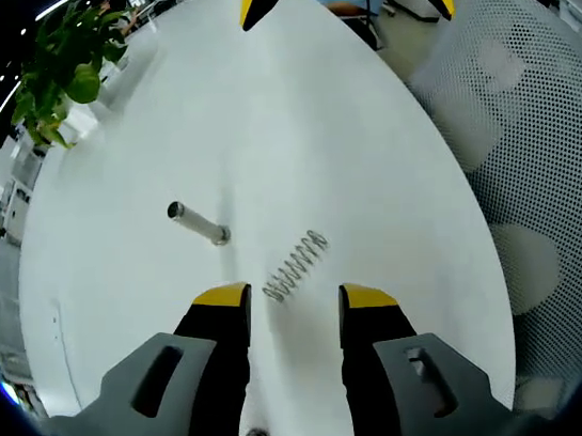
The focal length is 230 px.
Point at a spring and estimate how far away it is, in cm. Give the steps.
Position in the image: (305, 253)
Endpoints: (270, 297), (322, 235)
Apparent size = sqrt((322 - 270)^2 + (297 - 235)^2) = 81 px
Actual size: about 5.6 cm
Distance from the camera = focal length * actual size / apparent size = 230 * 5.6 / 81 = 15.9 cm
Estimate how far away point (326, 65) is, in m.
0.24
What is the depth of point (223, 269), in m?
0.16
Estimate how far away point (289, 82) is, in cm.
23.6
